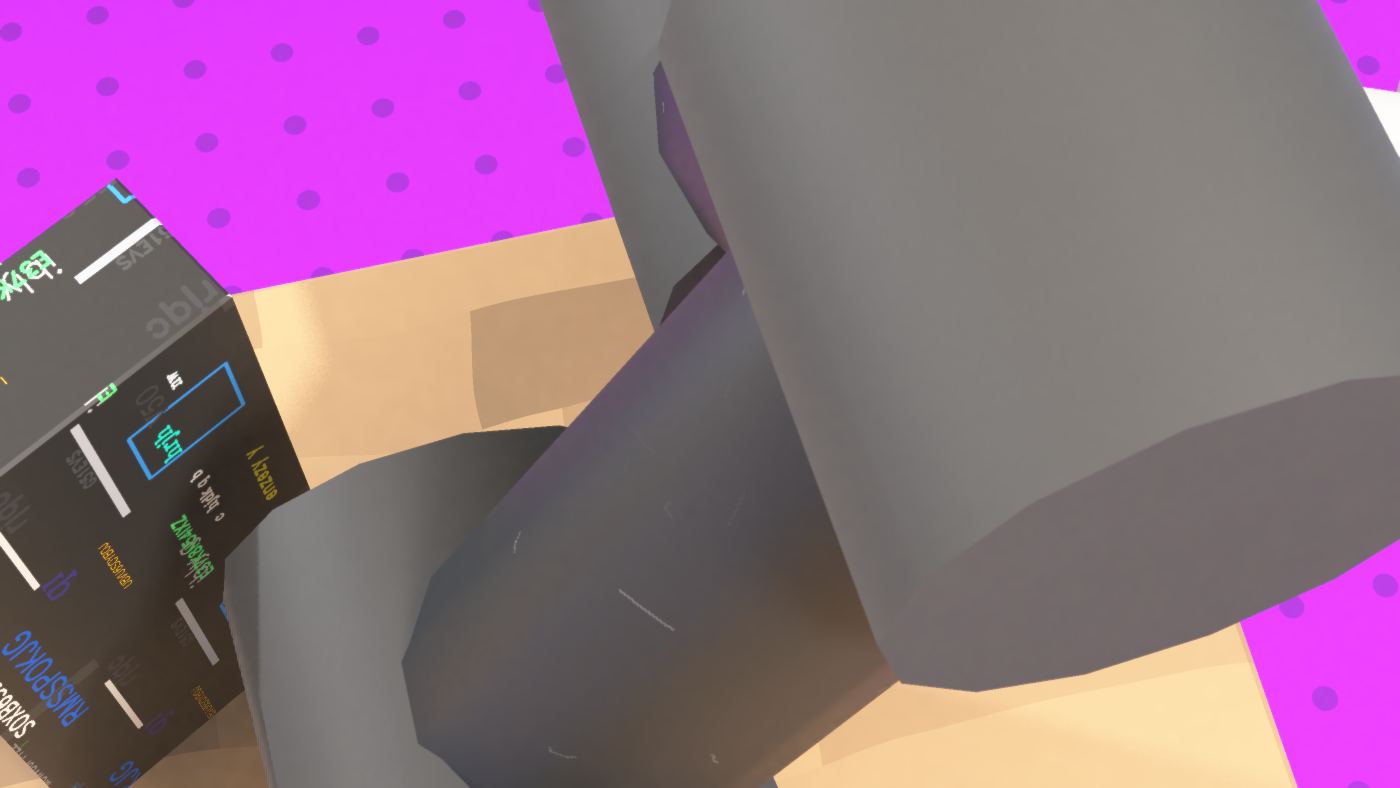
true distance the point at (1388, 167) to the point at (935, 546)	8.1 cm
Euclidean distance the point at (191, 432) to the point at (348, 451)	14.5 cm
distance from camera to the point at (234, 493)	51.5 cm
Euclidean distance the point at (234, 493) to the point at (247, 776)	10.4 cm
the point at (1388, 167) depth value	30.8 cm
